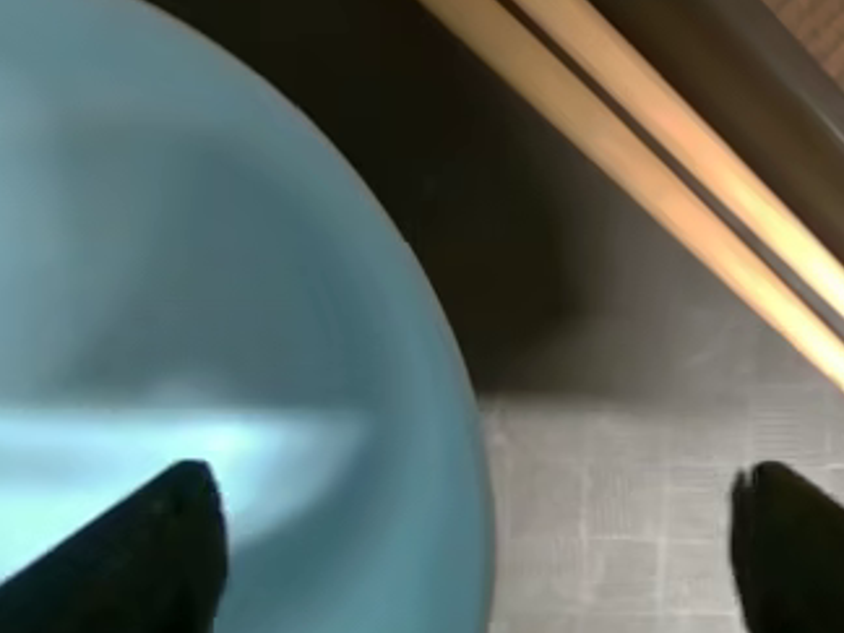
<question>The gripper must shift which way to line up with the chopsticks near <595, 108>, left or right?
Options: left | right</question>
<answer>right</answer>
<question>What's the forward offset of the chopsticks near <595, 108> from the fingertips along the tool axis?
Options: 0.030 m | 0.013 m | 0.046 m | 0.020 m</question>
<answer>0.046 m</answer>
